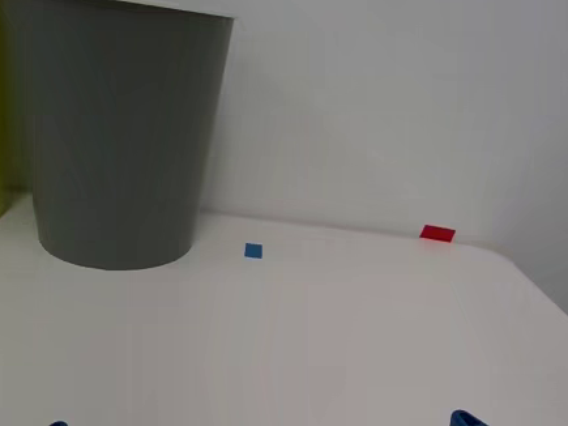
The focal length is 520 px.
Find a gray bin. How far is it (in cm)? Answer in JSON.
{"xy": [118, 127], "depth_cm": 41.6}
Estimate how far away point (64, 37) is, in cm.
37.6
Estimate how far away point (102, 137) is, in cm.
41.9
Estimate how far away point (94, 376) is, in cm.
34.2
